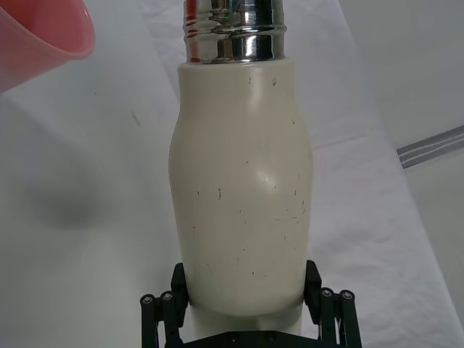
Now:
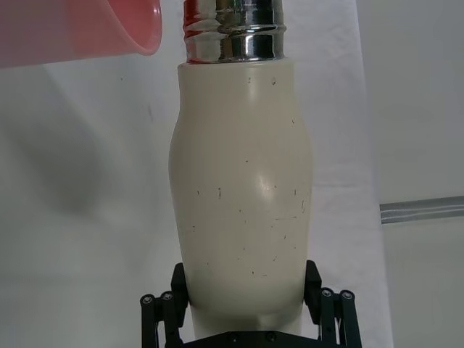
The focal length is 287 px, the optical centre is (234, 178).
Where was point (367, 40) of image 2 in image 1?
out of view
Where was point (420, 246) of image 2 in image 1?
[452, 179]
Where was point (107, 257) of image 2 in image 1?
[121, 259]
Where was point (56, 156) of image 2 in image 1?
[44, 177]
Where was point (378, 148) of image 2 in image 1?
[383, 90]
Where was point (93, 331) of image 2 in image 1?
[122, 327]
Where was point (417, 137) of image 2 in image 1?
[422, 68]
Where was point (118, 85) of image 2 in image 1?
[93, 98]
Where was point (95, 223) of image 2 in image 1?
[100, 230]
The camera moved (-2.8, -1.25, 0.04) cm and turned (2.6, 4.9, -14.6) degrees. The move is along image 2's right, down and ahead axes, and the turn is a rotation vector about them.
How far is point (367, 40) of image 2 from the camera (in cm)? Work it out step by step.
In image 1: out of view, so can't triangulate
Estimated depth ≈ 64.1 cm
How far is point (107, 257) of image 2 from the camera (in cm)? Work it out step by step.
In image 1: (121, 259)
Lens distortion: small
With the camera's turn undone = (121, 259) rotated by (-2.6, -4.9, 14.6) degrees = (71, 241)
Parallax in x = 71 - 107 = -36 px
Pixels from centre = 71 - 234 = -163 px
Depth = (focal length × move right - pixels from centre × move ahead) / parallax = (287 × (-2.8) - (-163) × 0.04) / (-36) = (-803.6 - (-6.52)) / (-36) = -797.08 / (-36) = 22.1 cm
